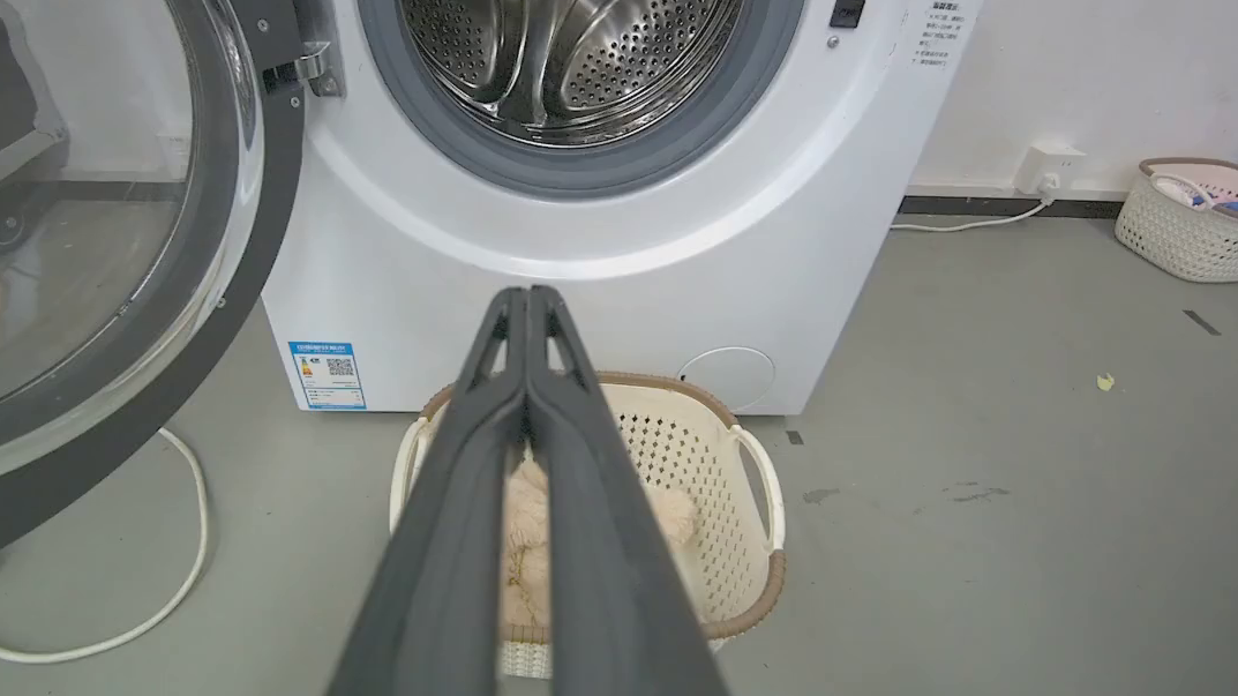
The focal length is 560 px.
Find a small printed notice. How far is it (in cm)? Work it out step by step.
Location: (324, 361)
Edge pixels: (300, 381), (357, 370)
Apparent size = sqrt((357 - 300)^2 + (381 - 370)^2) = 58 px
Actual size ≈ 6.8 cm
Depth = focal length * actual size / apparent size = 560 * 6.8 / 58 = 65.7 cm
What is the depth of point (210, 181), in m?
0.340
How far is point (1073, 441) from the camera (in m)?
0.690
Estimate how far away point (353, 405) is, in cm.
65.8
